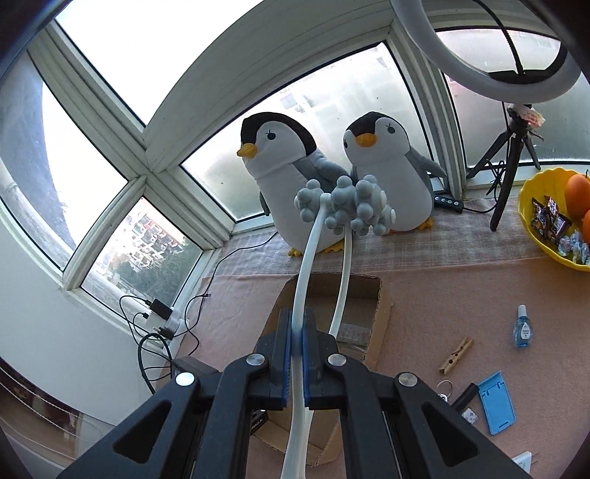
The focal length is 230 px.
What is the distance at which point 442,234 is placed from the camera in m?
0.34

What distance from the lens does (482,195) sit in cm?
31.6

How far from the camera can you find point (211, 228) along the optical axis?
0.73m

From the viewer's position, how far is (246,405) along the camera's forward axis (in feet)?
0.19

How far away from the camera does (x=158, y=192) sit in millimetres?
598

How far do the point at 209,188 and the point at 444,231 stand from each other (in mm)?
646

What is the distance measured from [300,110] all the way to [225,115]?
151mm

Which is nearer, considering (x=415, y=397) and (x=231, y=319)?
(x=415, y=397)

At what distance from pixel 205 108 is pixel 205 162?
0.23 meters

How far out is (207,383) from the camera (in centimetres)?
6.9

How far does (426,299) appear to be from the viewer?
290 mm

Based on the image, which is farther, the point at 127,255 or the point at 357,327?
the point at 127,255

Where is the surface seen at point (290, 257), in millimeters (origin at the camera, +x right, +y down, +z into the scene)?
(-15, 2, 525)

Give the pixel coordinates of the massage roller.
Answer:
(344, 209)

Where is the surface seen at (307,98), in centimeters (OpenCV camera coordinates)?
(2.1, -28.9, 34.6)

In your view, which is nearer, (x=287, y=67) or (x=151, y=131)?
(x=287, y=67)

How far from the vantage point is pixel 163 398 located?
5.4 cm

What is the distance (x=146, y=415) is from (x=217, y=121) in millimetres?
499
